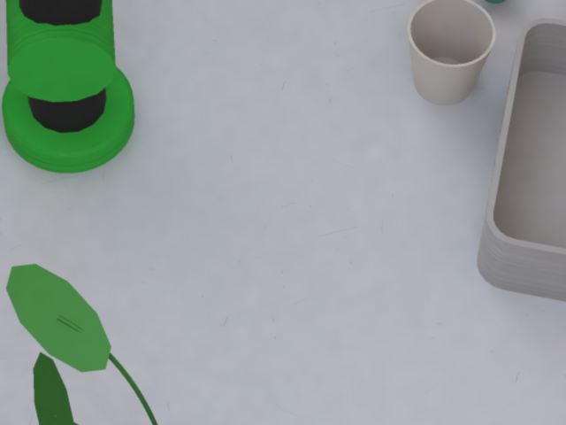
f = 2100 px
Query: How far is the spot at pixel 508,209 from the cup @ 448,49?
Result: ~0.6 ft
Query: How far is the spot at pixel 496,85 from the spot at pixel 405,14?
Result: ~0.4 ft
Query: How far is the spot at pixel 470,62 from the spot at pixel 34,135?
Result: ~1.4 ft
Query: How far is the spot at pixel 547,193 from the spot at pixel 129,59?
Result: ~1.5 ft
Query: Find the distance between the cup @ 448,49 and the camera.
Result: ~7.1 ft
